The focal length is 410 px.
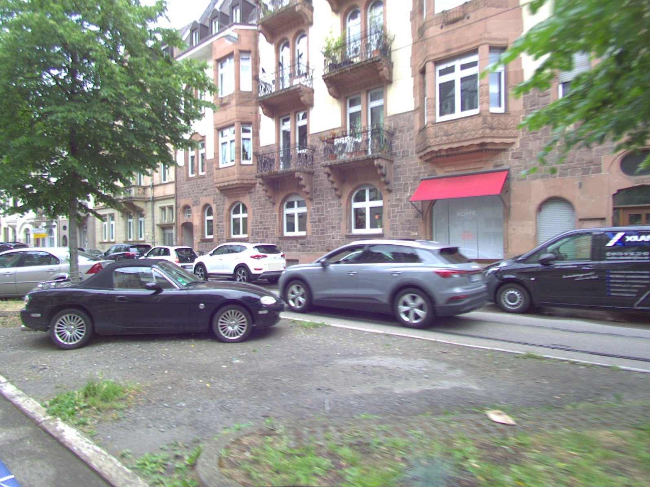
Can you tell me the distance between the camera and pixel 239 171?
20423mm

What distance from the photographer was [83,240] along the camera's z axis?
34.1m

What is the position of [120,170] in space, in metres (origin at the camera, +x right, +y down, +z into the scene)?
(-4.28, -1.49, 8.14)

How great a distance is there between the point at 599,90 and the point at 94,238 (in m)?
36.1

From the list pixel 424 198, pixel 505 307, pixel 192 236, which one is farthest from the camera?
pixel 192 236

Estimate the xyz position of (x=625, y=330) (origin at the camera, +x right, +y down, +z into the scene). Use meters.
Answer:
(5.02, 1.42, 7.23)

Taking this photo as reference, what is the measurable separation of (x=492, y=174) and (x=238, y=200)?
1279 centimetres

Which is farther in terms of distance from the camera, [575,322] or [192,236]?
[192,236]

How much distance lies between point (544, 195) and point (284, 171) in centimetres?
1008

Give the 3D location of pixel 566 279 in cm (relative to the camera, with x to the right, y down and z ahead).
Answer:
(485, 71, 860)

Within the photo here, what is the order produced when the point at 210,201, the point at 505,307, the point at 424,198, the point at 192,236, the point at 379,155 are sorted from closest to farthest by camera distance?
the point at 505,307 < the point at 424,198 < the point at 379,155 < the point at 210,201 < the point at 192,236

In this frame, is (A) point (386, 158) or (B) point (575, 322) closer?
(B) point (575, 322)

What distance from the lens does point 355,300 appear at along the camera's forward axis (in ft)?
26.6

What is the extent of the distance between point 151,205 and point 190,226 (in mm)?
3455

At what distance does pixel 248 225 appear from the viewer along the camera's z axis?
21.1 m

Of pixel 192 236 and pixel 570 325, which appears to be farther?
pixel 192 236

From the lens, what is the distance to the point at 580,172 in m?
12.5

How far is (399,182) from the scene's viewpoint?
15.9 m

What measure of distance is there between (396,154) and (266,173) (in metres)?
6.15

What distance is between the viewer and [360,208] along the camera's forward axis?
19944 millimetres

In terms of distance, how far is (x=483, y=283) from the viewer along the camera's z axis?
6.84m

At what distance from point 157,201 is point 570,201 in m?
23.1

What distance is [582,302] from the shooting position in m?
8.46
